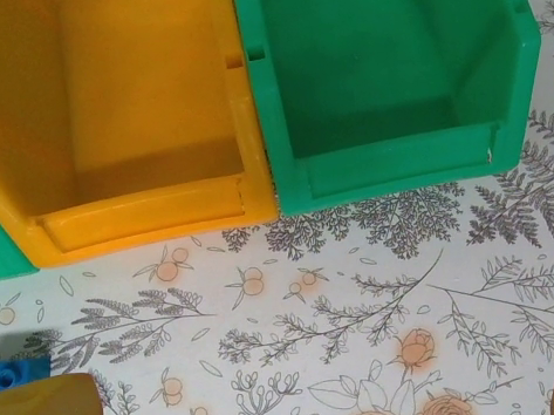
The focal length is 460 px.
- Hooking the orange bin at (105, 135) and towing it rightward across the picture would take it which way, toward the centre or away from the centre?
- toward the centre
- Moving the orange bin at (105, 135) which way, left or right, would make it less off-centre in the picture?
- right
